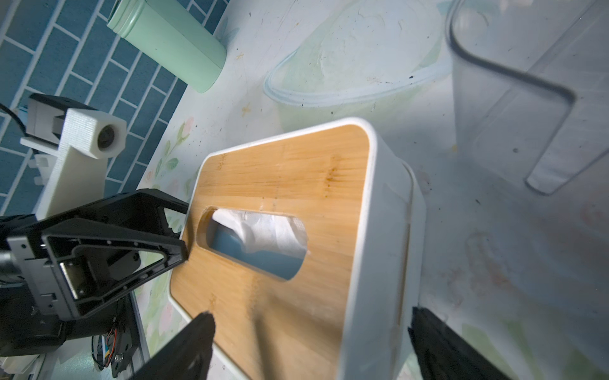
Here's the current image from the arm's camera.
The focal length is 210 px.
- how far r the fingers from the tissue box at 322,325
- about 1.0 cm
